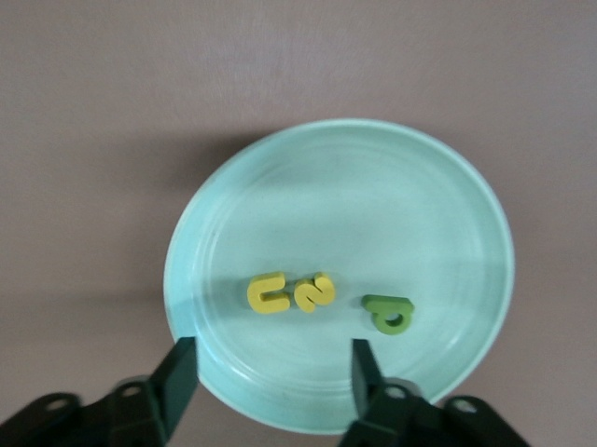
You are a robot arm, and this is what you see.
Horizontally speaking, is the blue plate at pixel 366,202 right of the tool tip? Yep.
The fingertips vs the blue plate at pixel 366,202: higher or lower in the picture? Lower.
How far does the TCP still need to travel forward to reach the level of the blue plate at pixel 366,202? 5.6 cm.
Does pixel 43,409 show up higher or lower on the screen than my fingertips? Lower.
